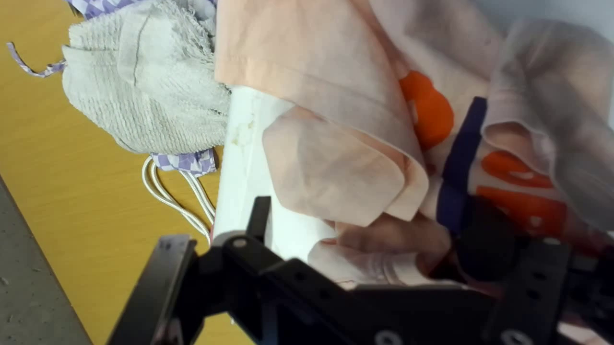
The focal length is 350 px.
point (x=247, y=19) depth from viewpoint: 0.212 m
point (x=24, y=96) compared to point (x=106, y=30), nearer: point (x=106, y=30)
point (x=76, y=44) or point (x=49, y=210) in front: point (x=76, y=44)
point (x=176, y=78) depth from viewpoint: 0.311 m
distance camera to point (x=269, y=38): 0.211 m
